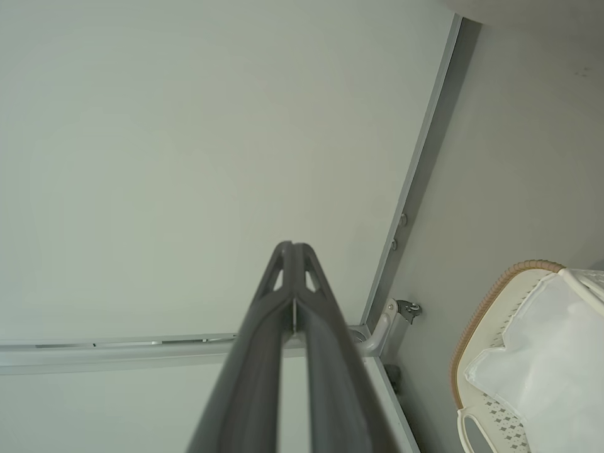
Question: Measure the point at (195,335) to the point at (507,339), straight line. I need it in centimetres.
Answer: 80.8 centimetres

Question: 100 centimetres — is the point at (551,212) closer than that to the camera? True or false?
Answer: true

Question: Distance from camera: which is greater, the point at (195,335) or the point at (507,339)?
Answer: the point at (195,335)

